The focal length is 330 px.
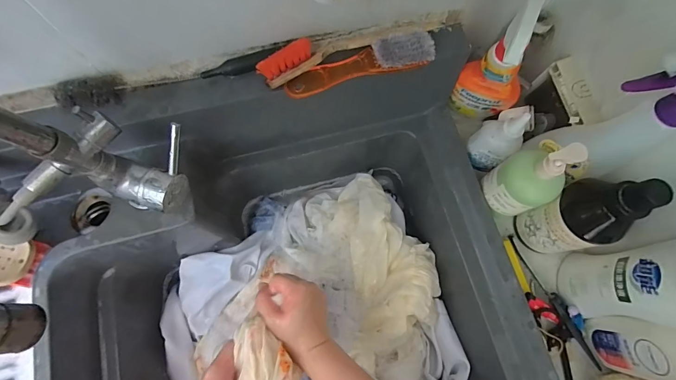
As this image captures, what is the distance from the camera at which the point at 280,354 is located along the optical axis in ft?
1.32

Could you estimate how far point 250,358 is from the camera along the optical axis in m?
0.39

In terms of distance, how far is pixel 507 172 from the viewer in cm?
44.9

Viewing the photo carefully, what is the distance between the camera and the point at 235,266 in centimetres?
55.5

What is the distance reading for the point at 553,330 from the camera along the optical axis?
504 mm

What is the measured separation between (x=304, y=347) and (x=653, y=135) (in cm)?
46.6

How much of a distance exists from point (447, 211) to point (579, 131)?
7.90 inches

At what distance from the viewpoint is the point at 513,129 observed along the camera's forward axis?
1.493 feet

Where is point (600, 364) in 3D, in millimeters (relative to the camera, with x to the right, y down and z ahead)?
(363, 242, 464)

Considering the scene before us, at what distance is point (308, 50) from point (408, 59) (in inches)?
4.73

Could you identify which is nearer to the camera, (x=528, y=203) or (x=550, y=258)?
(x=528, y=203)

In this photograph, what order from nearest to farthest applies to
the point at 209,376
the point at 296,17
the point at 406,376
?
1. the point at 209,376
2. the point at 296,17
3. the point at 406,376

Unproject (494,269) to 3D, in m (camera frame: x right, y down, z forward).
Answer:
(0.226, 0.114, 0.484)

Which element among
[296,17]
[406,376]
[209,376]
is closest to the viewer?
[209,376]

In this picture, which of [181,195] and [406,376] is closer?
[181,195]

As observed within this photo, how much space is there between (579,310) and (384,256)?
28.4cm

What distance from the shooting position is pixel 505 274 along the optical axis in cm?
47.6

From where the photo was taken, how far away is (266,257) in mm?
587

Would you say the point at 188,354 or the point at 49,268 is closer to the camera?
the point at 49,268

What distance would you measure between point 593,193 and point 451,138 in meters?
0.20

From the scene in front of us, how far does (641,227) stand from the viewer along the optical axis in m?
0.44

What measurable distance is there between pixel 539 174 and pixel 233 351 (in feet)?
1.42

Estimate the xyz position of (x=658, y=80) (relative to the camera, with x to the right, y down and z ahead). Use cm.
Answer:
(29.3, -10.0, 30.6)
